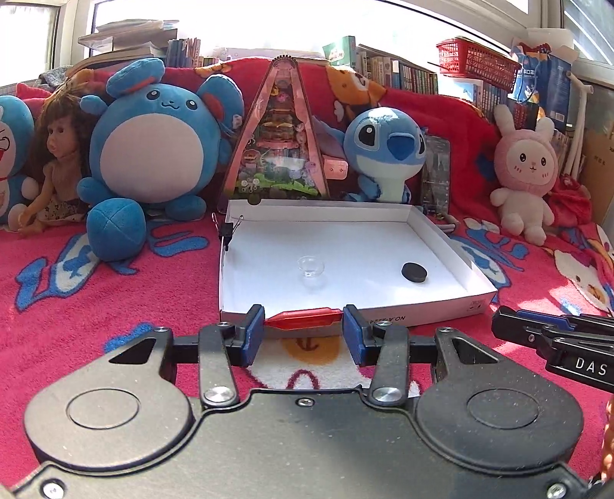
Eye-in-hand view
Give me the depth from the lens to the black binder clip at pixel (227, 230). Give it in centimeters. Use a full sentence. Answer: The camera depth at the black binder clip at pixel (227, 230) is 31.7cm.
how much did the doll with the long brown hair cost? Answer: i can't tell its price from a photo.
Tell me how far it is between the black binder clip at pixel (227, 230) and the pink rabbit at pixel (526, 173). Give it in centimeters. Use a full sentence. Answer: Going straight from the black binder clip at pixel (227, 230) to the pink rabbit at pixel (526, 173) covers 59.7cm.
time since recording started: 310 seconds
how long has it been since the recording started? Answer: 310 seconds
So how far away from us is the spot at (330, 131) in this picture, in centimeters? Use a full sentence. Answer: From where the picture was taken, the spot at (330, 131) is about 45.9cm away.
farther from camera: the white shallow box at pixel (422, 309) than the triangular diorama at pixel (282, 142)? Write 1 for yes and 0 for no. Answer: 0
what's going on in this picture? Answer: a gripper holds something red at the front edge of a shallow white box, with plush toys, a doll and books behind it on a bright pink blanket.
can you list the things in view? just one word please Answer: toys
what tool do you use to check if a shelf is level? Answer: a spirit level
